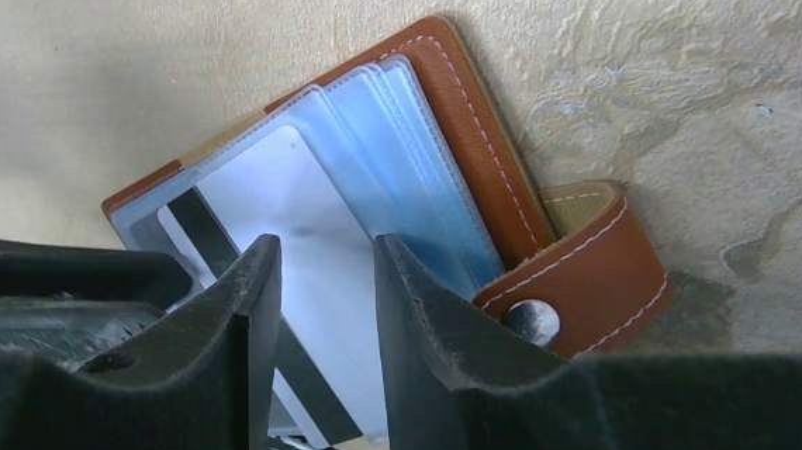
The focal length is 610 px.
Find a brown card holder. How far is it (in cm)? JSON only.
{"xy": [566, 231], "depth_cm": 12.1}
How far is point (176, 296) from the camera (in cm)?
17.5
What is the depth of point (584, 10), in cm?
10.5
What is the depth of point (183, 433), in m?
0.055
